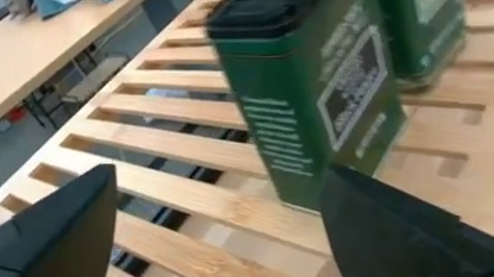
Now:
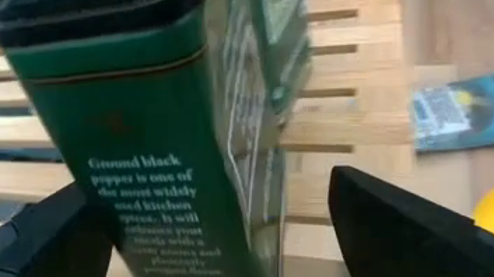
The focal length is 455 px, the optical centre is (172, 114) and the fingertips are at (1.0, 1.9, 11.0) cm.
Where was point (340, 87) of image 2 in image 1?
[491, 60]
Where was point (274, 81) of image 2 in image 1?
[420, 52]
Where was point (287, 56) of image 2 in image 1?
[437, 33]
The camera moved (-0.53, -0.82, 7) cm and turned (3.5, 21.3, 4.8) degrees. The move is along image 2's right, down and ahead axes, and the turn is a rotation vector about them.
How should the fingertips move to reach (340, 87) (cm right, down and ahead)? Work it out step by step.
Same point in image 1: (491, 60)
Lens distortion: small
Corrected for the turn = (491, 60) rotated by (-3.5, -21.3, -4.8) degrees = (279, 79)
Disparity in x = 279 − 340 = -61 px
Pixels from centre = 279 − 172 = 107 px
Depth = (focal length × move right − pixels from centre × move ahead) ÷ disparity = (455 × (-0.53) − 107 × 7) ÷ (-61) = (-241.15 − 749) ÷ (-61) = -990.15 ÷ (-61) = 16.2 cm
Right of the camera = (x − centre x) × depth ÷ focal length = (340 − 172) × 16.2 ÷ 455 = 6.0 cm
Down from the camera = (y − centre y) × depth ÷ focal length = (87 − 114) × 16.2 ÷ 455 = -1.0 cm
From the fingertips = (right, down, depth) − fingertips = (6.0, -1.0, 16.2) − (1.0, 1.9, 11.0) = (5.0, -2.9, 5.2) cm
Between the fingers? no
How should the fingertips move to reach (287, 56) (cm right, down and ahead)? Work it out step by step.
Same point in image 1: (437, 33)
Lens distortion: small
Corrected for the turn = (437, 33) rotated by (-3.5, -21.3, -4.8) degrees = (237, 57)
Disparity in x = 237 − 287 = -50 px
Pixels from centre = 237 − 172 = 65 px
Depth = (focal length × move right − pixels from centre × move ahead) ÷ disparity = (455 × (-0.53) − 65 × 7) ÷ (-50) = (-241.15 − 455) ÷ (-50) = -696.15 ÷ (-50) = 13.9 cm
Right of the camera = (x − centre x) × depth ÷ focal length = (287 − 172) × 13.9 ÷ 455 = 3.5 cm
Down from the camera = (y − centre y) × depth ÷ focal length = (56 − 114) × 13.9 ÷ 455 = -1.8 cm
From the fingertips = (right, down, depth) − fingertips = (3.5, -1.8, 13.9) − (1.0, 1.9, 11.0) = (2.5, -3.7, 2.9) cm
Between the fingers? no
